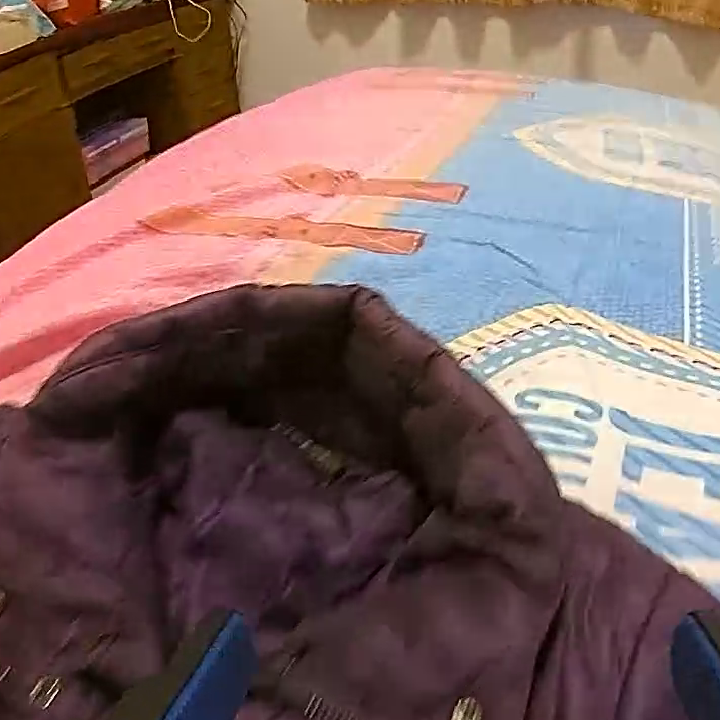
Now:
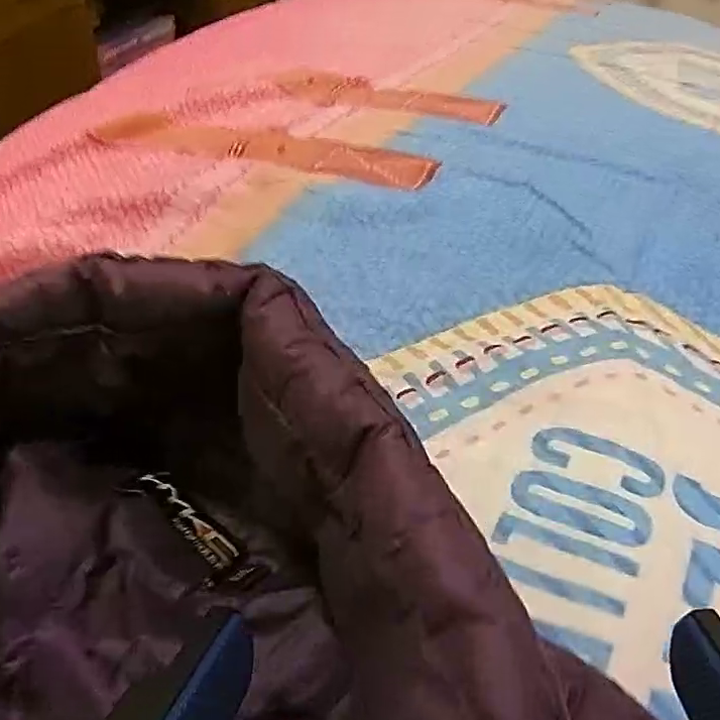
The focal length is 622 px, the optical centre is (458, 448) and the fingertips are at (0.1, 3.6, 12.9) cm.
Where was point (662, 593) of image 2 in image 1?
[608, 472]
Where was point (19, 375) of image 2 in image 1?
[194, 358]
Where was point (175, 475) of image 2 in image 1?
[295, 423]
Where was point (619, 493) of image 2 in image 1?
[574, 420]
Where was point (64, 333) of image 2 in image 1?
[225, 332]
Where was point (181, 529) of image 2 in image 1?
[303, 453]
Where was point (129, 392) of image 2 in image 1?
[265, 370]
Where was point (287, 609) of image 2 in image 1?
[380, 484]
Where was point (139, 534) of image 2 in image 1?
[279, 455]
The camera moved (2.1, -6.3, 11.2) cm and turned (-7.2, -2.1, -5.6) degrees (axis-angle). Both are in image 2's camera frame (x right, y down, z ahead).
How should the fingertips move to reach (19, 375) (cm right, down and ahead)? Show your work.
Same point in image 1: (194, 358)
Lens distortion: too large to triangulate
Depth ≈ 14.1 cm
Right of the camera ≈ -12.3 cm
Down from the camera ≈ -2.0 cm
Offset = (right, down, depth) - fingertips = (-12.3, -2.0, 14.1) - (0.1, 3.6, 12.9) = (-12.4, -5.6, 1.2) cm
Between the fingers? no
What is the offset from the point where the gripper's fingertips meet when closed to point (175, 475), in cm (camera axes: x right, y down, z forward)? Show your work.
Same point in image 1: (295, 423)
Lens distortion: too large to triangulate
Depth ≈ 16.5 cm
Right of the camera ≈ -8.1 cm
Down from the camera ≈ 0.8 cm
Offset = (right, down, depth) - fingertips = (-8.1, 0.8, 16.5) - (0.1, 3.6, 12.9) = (-8.2, -2.8, 3.6) cm
Between the fingers? no
